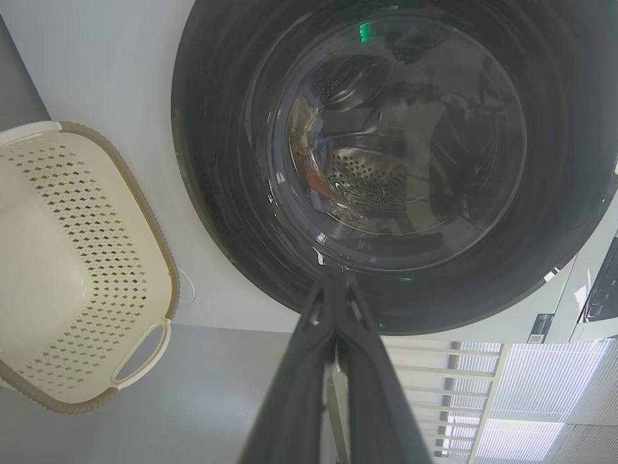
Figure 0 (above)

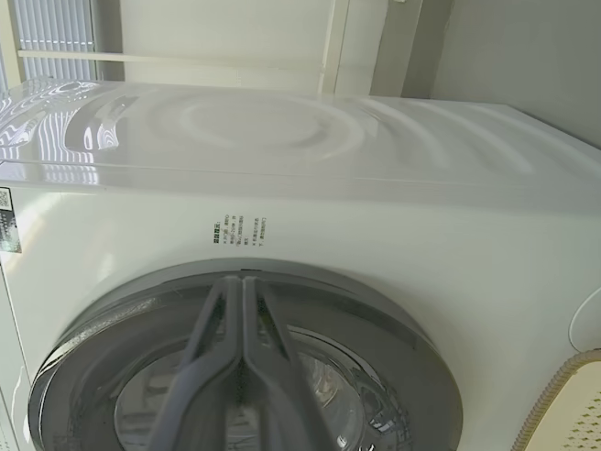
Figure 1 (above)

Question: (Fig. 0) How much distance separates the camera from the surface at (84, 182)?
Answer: About 418 millimetres from the camera.

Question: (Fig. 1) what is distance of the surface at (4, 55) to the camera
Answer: That's 934 millimetres.

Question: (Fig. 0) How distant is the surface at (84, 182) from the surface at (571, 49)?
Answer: About 547 millimetres, straight-line.

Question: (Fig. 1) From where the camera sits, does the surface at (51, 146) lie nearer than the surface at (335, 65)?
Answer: yes

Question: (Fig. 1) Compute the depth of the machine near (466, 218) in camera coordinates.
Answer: 407 millimetres or so.

